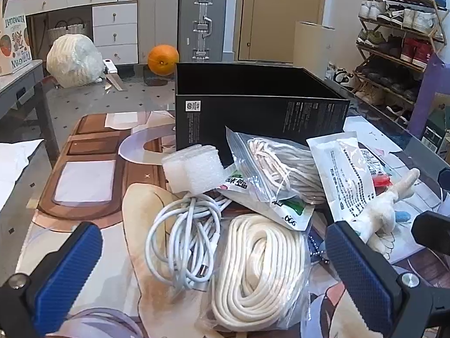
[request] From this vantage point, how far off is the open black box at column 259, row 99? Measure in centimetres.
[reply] Maybe 23.5 centimetres.
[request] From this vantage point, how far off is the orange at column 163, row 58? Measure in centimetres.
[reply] Maybe 49.0 centimetres.
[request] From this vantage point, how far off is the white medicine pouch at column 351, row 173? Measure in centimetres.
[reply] Maybe 20.8 centimetres.
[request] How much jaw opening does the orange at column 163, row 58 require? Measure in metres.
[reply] Roughly 0.063 metres.
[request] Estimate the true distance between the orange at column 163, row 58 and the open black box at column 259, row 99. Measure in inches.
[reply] I'd say 12.5 inches.
